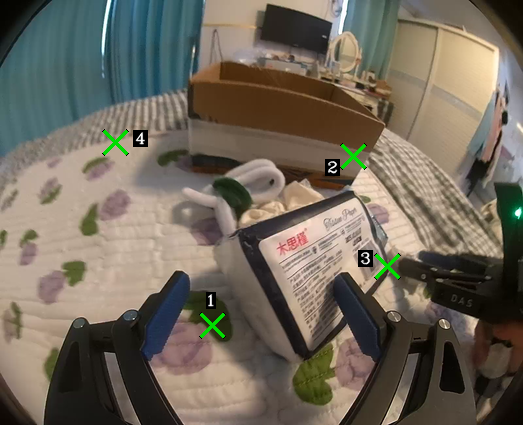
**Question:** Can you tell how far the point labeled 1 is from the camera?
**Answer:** 0.116 m

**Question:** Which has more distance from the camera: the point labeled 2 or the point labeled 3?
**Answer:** the point labeled 2

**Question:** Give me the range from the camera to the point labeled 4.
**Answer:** 0.259 m

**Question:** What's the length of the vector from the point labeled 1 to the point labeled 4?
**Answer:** 0.323 m

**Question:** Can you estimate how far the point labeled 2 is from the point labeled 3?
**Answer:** 0.134 m

